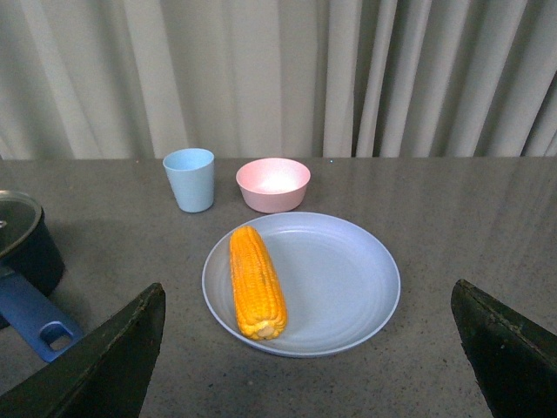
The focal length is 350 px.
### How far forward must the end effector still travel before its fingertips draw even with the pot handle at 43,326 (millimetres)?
106 millimetres

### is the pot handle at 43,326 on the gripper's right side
no

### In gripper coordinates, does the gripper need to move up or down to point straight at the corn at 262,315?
down

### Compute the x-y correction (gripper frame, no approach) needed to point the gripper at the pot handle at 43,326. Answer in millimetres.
186 millimetres to the left, 135 millimetres down

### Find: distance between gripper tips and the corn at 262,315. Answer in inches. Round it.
10 inches

